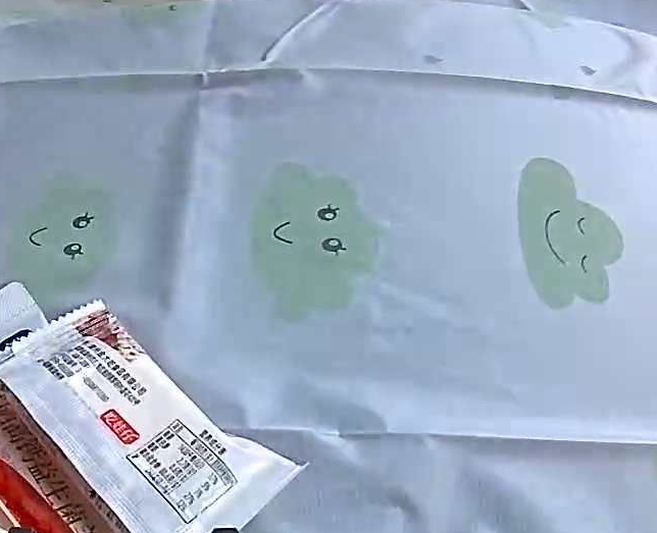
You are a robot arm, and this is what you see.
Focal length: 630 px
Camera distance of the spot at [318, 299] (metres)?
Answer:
0.208
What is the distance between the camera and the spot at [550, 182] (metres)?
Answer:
0.244
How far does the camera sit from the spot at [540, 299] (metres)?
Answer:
0.211
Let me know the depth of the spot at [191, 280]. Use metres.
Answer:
0.210
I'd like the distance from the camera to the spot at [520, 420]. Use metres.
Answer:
0.184
